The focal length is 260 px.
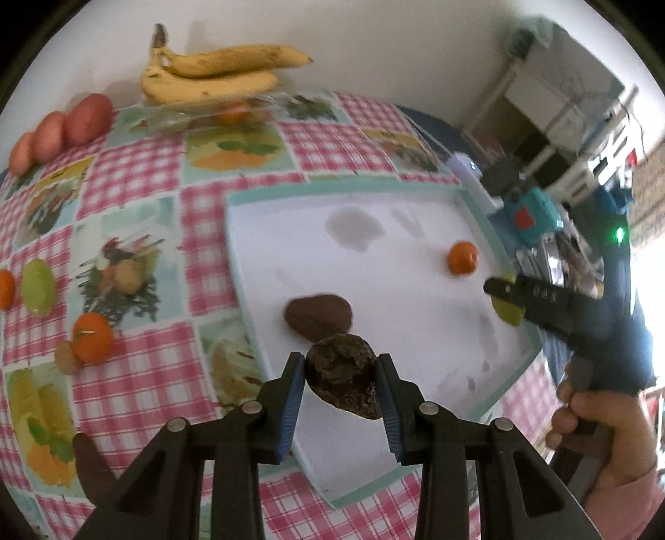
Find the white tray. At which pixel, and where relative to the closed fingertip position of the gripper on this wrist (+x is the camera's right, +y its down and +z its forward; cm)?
(415,249), offset (8.0, -7.7, 11.7)

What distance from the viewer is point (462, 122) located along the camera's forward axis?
0.505 meters

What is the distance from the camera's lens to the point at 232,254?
0.515 ft

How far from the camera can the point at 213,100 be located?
18.7 cm

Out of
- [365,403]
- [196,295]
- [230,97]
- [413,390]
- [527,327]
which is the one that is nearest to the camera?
[413,390]

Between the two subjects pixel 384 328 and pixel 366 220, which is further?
pixel 366 220

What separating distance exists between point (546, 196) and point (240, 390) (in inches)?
20.61

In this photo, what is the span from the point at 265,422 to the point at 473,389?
21.3 centimetres

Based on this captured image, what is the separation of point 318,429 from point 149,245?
195 millimetres

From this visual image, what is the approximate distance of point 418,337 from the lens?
0.688 feet

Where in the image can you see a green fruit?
(38, 286)

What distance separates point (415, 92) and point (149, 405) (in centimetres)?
64.6

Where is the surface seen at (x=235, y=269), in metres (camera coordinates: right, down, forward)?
(-0.065, -0.014, 0.154)

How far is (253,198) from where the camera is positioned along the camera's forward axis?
186 mm

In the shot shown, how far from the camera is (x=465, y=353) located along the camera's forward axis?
0.723 ft

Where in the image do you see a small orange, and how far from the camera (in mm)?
(463, 258), 234 mm

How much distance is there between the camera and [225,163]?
215 mm

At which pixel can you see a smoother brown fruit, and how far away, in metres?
[317,318], 0.161 metres

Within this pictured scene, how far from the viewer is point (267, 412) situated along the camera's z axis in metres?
0.076

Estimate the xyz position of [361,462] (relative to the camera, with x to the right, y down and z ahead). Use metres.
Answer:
(0.018, 0.124, 0.156)

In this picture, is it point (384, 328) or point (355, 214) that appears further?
point (355, 214)
